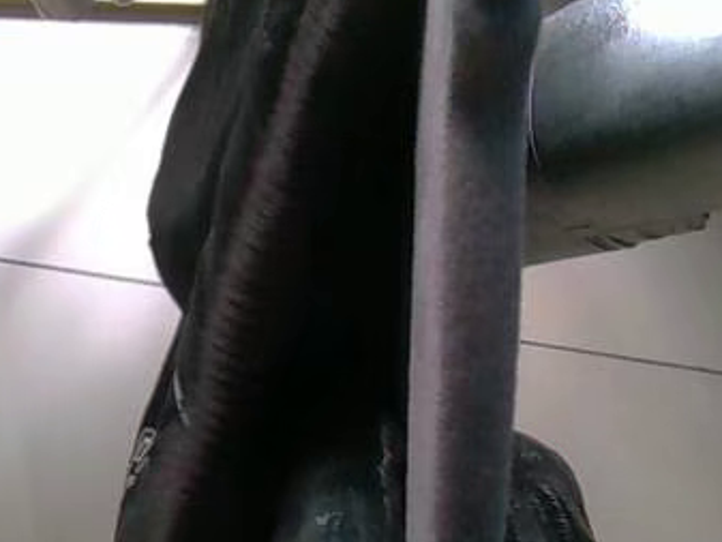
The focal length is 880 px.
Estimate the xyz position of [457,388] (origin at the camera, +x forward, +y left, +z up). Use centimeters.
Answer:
(5.7, -0.6, -0.8)

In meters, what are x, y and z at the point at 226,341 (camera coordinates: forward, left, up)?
(0.080, 0.012, -0.007)

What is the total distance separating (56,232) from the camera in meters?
0.810

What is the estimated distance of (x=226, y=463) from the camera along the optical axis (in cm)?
8.0

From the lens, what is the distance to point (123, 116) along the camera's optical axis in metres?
0.866

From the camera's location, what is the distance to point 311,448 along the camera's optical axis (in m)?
0.072

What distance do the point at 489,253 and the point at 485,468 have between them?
0.046ft

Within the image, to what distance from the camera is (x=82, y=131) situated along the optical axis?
2.790 feet

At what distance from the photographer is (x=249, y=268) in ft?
0.253

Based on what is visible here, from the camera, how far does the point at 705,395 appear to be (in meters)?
0.895

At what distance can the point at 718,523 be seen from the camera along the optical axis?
2.755ft

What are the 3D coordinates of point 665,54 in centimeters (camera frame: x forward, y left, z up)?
(24.6, -8.3, 5.9)

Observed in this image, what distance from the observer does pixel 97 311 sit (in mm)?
795
